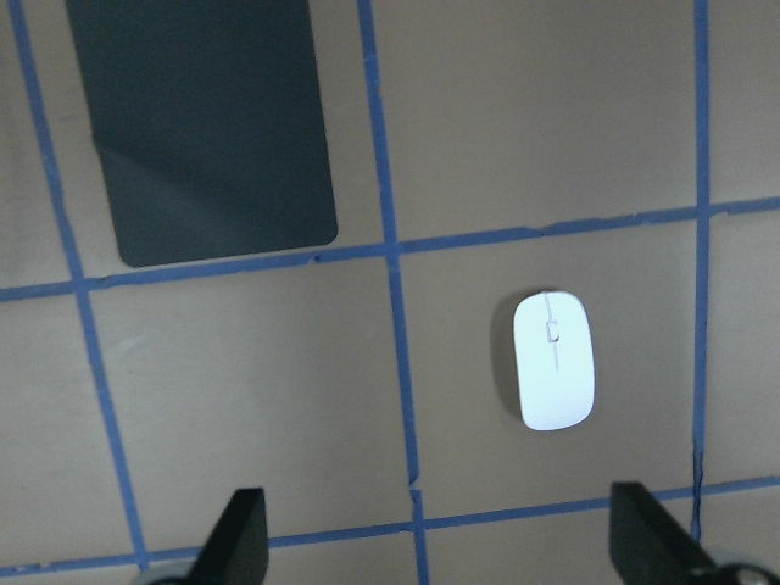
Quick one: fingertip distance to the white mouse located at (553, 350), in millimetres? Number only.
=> 288
